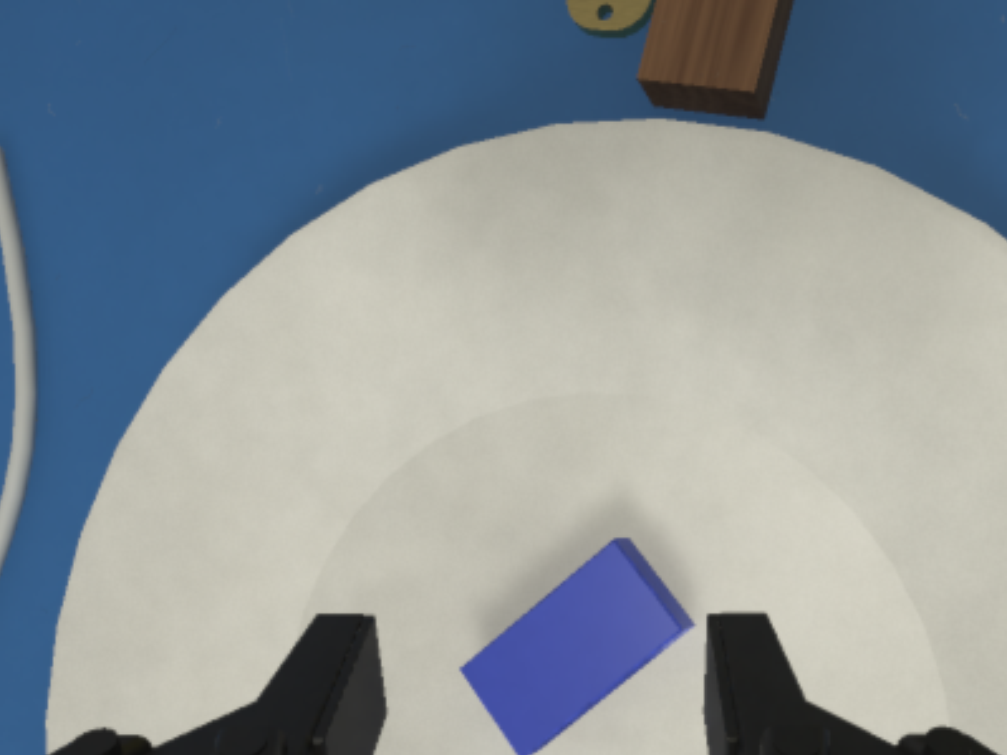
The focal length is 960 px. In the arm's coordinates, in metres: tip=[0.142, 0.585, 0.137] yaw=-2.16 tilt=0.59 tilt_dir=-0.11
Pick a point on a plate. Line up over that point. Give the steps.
Plate: at (750, 465)
Where the gripper would land: (676, 619)
Offset right in the picture ≈ 0.014 m
Offset up in the picture ≈ 0.032 m
Picture right, in the arm's axes = (cos(yaw), sin(yaw)) = (cos(-2.16), sin(-2.16)) = (-0.556, -0.831)
Picture up, in the arm's axes = (-sin(yaw), cos(yaw)) = (0.831, -0.556)
Move = offset right × picture right + offset up × picture up = 0.014 × (-0.556, -0.831) + 0.032 × (0.831, -0.556) = (0.019, -0.029) m
Target = tip + move = (0.142, 0.585) + (0.019, -0.029) = (0.161, 0.556) m
Distance to move = √(0.019² + (-0.029)²) = 0.035 m
Lined up before the move (within 0.02 m)? 0.035 ≥ 0.02, so no
